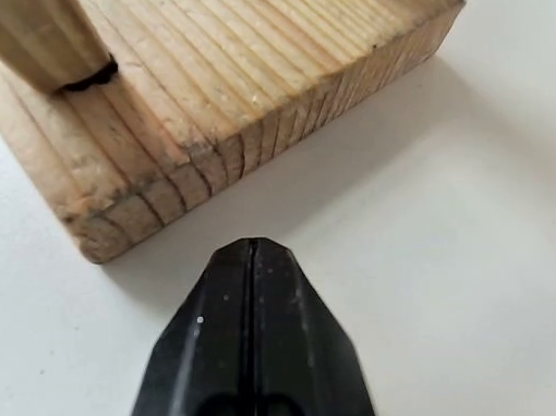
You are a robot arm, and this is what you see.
Operator: Measure how far the spot at pixel [147, 144] and the spot at pixel [358, 252] are from each other.
Options: 70 mm | 254 mm | 134 mm | 483 mm
Robot: 70 mm
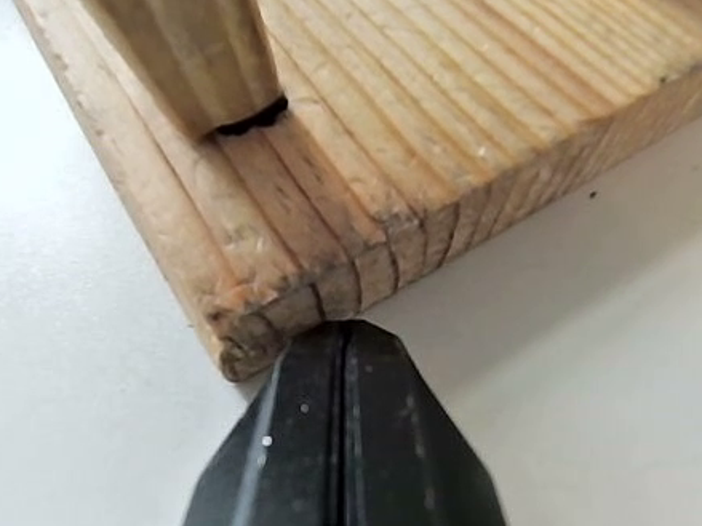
Operator: Measure how far the spot at pixel [335, 2] and the spot at pixel [269, 459] are from each other.
Options: 298 mm | 176 mm | 104 mm | 62 mm
Robot: 104 mm
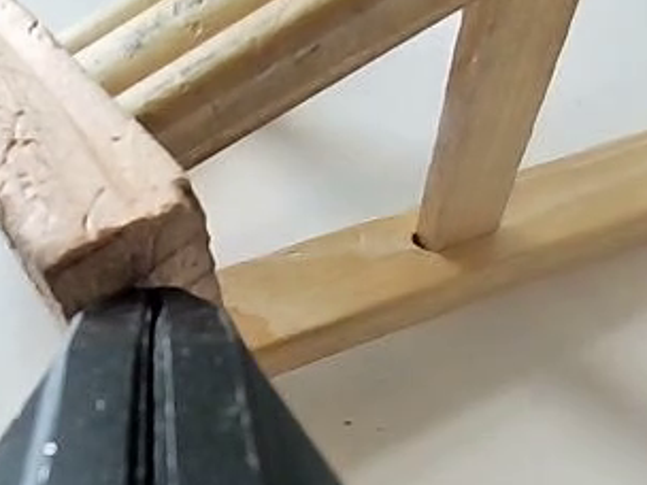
Operator: Measure how far the spot at pixel [584, 275] and the spot at pixel [299, 28] are from each other.
Options: 53 mm | 96 mm | 173 mm | 30 mm
Robot: 173 mm
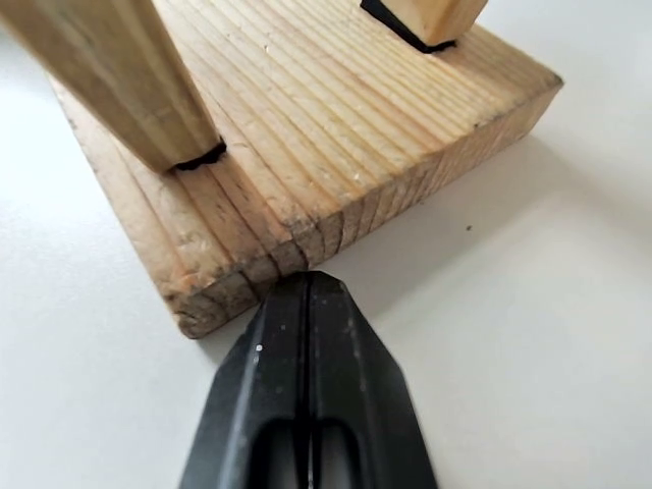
Operator: Measure how far the spot at pixel [226, 112] and the spot at pixel [32, 427] are from each other.
Options: 103 mm | 208 mm | 147 mm
Robot: 103 mm
